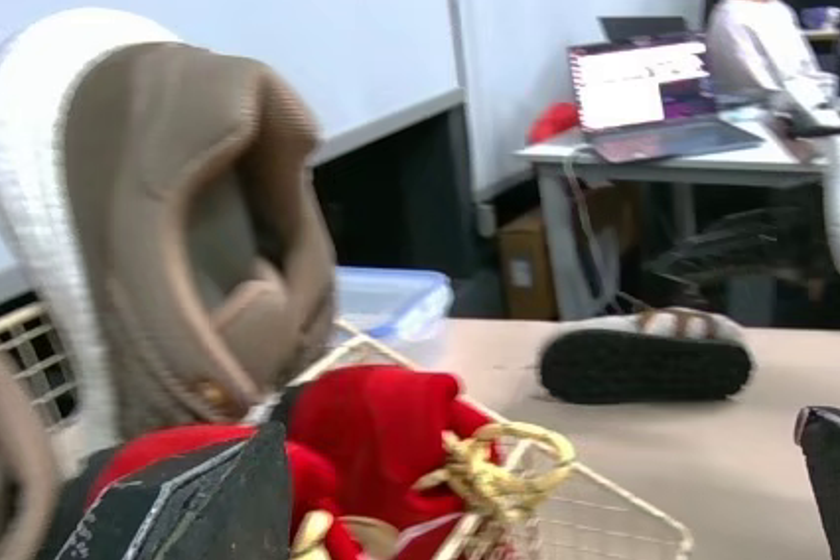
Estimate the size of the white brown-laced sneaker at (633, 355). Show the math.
Real size ≈ 14.7 cm
Edges: (540, 358), (749, 353)
Size in the image = √((749 − 540)² + (358 − 353)²) = 209 px
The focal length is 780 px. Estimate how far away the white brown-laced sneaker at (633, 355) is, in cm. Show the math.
Depth = focal length × real size / size in the image = 780 × 14.7 / 209 = 54.9 cm
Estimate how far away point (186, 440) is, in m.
0.20
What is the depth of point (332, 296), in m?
0.30
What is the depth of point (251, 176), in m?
0.27
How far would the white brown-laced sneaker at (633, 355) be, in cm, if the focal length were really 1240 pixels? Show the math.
Depth = focal length × real size / size in the image = 1240 × 14.7 / 209 = 87.2 cm
